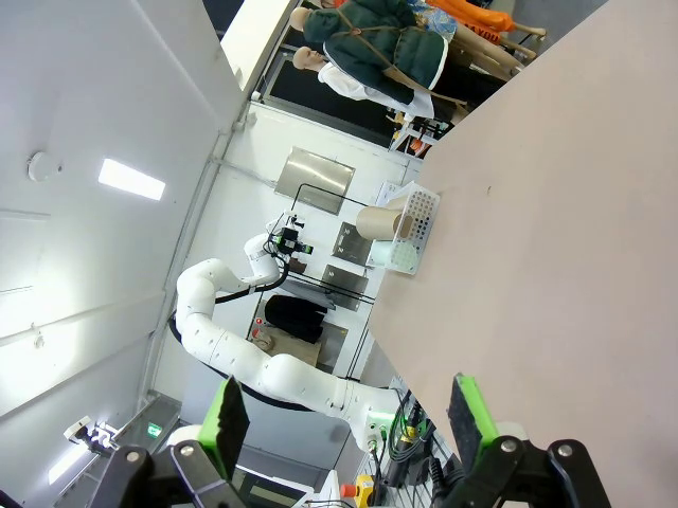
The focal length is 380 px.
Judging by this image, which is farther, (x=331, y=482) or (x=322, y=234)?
(x=322, y=234)

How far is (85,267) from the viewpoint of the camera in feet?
7.467

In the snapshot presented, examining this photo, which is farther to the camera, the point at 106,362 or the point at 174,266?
the point at 174,266

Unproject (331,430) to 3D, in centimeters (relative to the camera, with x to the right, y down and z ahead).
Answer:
(-10.9, 177.9, 403.5)

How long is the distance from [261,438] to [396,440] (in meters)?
3.621

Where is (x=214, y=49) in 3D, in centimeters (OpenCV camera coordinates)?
(-109.0, -190.7, 282.6)

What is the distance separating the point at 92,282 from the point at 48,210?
89.7cm

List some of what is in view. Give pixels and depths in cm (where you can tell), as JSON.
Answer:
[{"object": "tan cup", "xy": [377, 223]}, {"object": "white basket", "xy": [413, 234], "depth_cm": 83.8}, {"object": "tan table", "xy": [552, 243], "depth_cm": 37.1}]

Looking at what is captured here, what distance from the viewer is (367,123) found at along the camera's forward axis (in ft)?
14.178

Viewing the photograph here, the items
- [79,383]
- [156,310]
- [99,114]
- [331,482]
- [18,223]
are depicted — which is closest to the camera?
[331,482]

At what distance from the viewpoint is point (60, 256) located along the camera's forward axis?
6.354ft

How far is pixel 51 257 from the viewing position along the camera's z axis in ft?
6.025

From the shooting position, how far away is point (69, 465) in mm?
2337

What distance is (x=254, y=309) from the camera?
4.264 m

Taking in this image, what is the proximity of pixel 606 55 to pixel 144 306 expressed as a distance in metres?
4.062

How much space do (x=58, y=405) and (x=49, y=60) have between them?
244.0cm

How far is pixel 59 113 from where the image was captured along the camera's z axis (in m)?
1.464

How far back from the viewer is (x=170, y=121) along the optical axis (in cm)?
274.0
